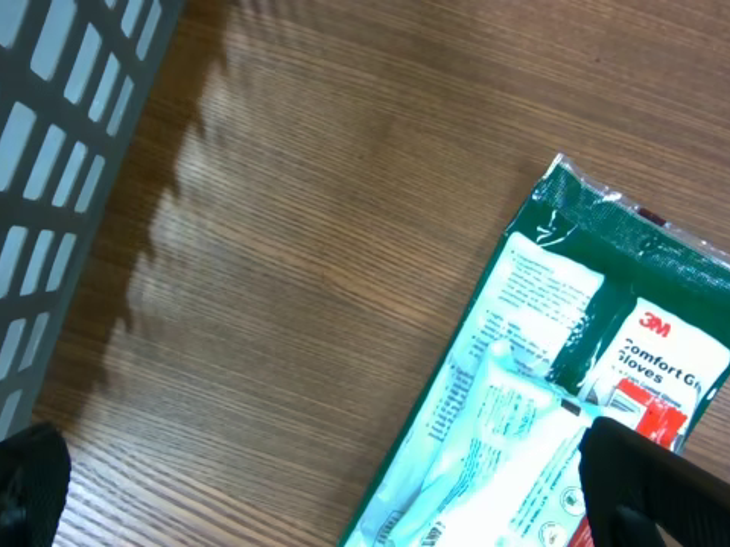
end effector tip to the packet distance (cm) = 21.9
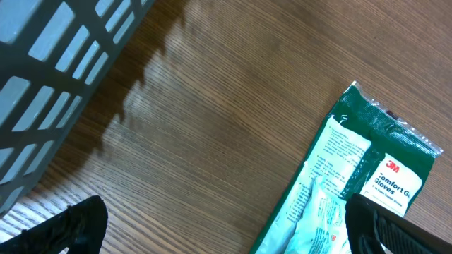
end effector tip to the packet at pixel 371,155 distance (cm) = 21.2
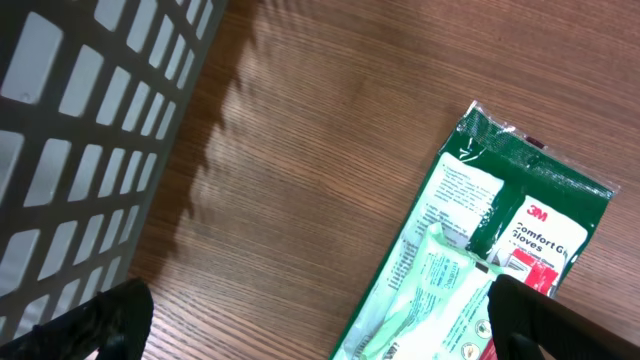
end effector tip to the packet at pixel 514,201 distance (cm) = 22.0
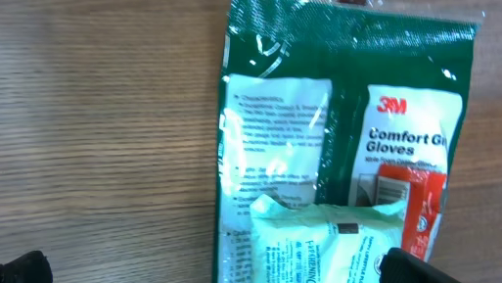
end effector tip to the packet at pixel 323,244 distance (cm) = 7.1
